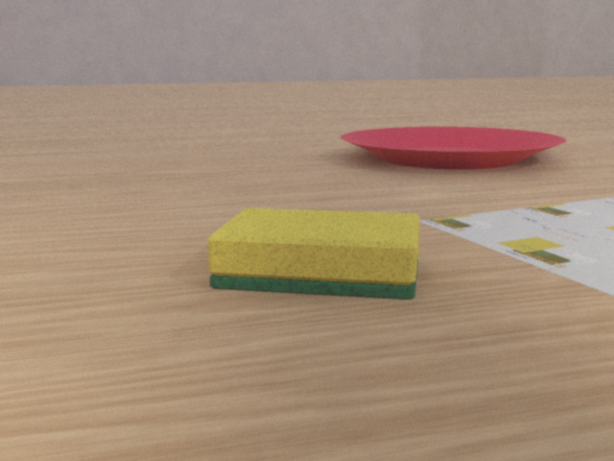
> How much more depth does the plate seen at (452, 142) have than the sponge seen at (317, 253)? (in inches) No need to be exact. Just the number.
18
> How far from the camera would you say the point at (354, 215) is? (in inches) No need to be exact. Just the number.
12
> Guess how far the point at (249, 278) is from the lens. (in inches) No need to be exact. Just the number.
11
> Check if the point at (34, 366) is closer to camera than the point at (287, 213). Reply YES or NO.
YES.
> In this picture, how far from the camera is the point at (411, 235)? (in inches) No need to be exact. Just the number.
11
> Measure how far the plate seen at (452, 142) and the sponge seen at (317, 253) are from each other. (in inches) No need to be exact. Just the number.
19
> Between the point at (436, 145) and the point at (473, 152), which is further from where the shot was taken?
point at (436, 145)
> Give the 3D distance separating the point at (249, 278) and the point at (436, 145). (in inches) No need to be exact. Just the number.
19
